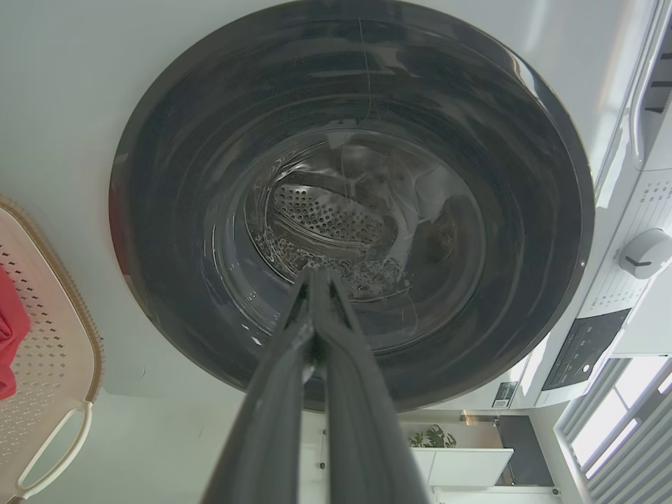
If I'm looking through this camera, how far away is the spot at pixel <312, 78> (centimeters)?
26.3 cm.
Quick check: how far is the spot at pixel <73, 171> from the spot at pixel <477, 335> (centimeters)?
46.9 cm.
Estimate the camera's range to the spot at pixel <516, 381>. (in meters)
0.473 m.
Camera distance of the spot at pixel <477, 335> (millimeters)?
394 mm.
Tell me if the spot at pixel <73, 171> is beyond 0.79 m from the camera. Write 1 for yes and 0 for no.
0
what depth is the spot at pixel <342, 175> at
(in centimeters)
35.4 cm.
